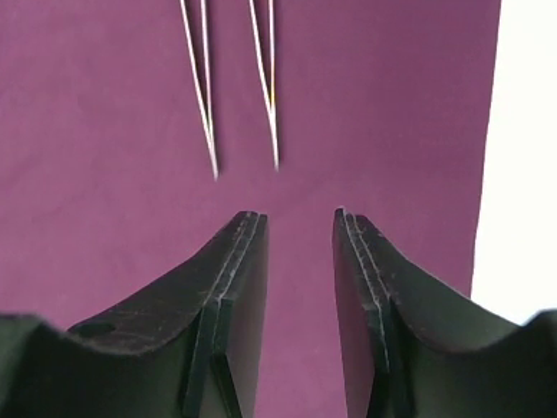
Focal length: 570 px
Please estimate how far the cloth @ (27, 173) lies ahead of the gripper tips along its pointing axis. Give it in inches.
Approx. 3.0 in.

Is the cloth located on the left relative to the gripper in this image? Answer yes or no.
Yes.

